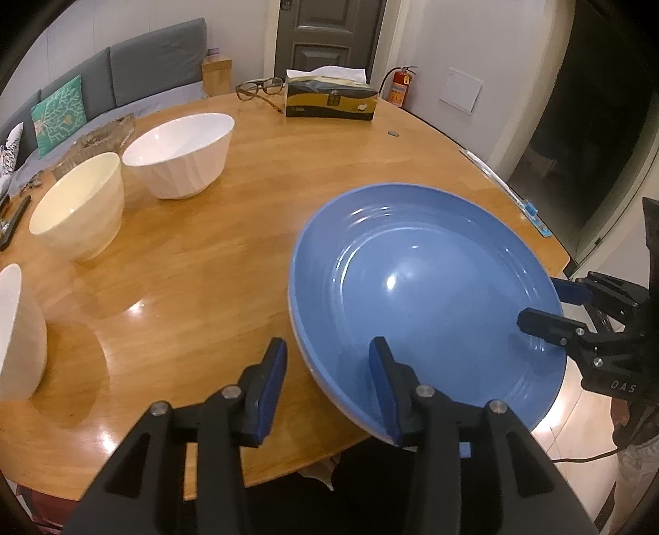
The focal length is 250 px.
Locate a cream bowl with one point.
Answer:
(78,206)

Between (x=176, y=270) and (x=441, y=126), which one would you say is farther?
(x=441, y=126)

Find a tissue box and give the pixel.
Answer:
(330, 97)

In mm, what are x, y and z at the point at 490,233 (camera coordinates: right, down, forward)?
(140, -39, 184)

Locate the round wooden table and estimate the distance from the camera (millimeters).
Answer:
[214,264], 177 millimeters

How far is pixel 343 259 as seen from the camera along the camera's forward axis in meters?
0.164

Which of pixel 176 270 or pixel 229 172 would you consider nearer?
pixel 176 270

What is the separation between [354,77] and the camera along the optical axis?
35.6cm

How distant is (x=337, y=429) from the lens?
4.80 inches

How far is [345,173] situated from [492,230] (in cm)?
16.9

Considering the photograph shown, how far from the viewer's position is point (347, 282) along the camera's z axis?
15.8 centimetres

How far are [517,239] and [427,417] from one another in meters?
0.184

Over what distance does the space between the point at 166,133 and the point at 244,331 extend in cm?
24.3

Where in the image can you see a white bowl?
(181, 152)

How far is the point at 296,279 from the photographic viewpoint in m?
0.125

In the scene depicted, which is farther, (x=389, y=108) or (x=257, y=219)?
(x=389, y=108)

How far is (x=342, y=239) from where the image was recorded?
16.8cm

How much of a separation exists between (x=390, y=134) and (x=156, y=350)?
43.1 cm

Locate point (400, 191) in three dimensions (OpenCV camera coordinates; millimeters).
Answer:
(57, -69, 186)

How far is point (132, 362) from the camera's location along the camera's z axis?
0.123m

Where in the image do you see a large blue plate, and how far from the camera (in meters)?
[424,288], 0.166 meters

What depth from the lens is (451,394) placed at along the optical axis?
0.120m
